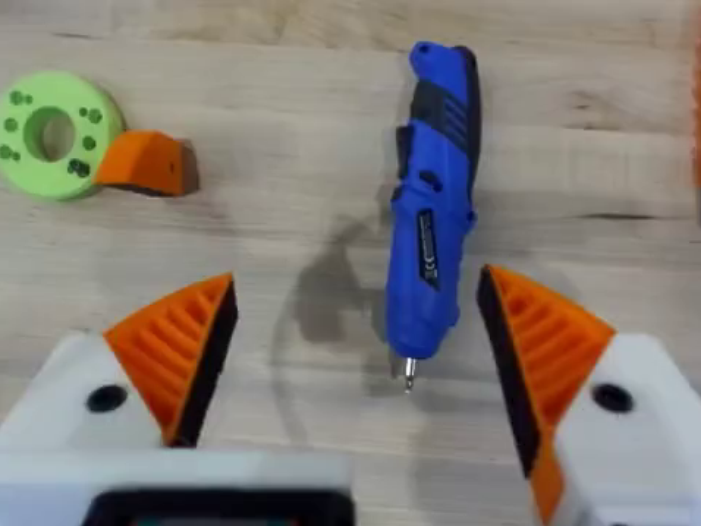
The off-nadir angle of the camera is 3°.
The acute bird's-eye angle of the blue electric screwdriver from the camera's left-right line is 85°.
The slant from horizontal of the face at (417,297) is 7°.
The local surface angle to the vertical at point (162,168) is 1°.
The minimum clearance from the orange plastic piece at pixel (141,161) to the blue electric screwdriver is 14.2 centimeters.
